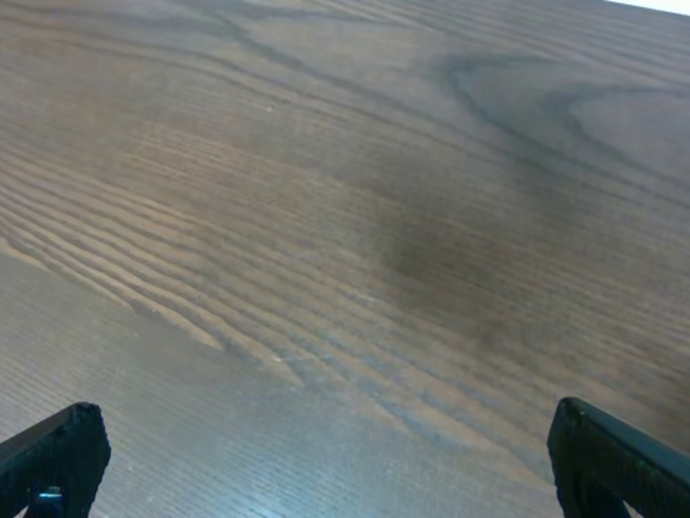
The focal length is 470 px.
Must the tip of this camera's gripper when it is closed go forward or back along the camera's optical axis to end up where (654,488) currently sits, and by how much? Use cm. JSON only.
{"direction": "back", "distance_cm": 2.9}

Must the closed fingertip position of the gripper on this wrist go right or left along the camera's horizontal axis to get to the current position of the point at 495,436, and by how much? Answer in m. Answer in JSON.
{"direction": "right", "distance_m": 0.095}

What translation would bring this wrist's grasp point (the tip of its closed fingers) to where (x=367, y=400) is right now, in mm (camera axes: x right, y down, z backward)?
(20, 54, -197)

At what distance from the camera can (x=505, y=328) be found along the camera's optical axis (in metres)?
0.298

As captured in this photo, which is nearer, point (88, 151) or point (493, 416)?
point (493, 416)

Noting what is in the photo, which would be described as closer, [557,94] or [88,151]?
[557,94]

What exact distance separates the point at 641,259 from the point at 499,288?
0.090m

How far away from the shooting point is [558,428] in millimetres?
88

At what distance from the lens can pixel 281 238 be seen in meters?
0.331

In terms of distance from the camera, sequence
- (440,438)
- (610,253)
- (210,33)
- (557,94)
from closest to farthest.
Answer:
1. (440,438)
2. (610,253)
3. (557,94)
4. (210,33)

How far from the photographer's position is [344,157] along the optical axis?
0.346 metres

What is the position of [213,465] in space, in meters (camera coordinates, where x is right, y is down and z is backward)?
(-0.083, 0.130, -0.288)

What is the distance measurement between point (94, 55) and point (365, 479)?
0.412 meters

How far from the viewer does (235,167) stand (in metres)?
0.352

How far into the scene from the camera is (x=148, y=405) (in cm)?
30.3

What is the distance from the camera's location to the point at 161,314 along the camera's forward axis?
1.057 feet

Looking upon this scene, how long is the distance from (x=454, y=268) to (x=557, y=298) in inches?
2.55

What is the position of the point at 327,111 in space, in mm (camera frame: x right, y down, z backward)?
(-14, -113, -359)

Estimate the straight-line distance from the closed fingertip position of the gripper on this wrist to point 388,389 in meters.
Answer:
0.207

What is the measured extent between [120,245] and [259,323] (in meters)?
0.127

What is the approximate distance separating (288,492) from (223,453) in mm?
47

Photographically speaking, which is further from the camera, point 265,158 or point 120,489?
point 265,158

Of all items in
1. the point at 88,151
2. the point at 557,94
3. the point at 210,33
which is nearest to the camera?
the point at 557,94

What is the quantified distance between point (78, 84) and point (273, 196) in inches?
8.56

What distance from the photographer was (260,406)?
0.975 ft

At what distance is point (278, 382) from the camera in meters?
0.300

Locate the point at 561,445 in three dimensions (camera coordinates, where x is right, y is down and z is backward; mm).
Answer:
(39, 34, -87)
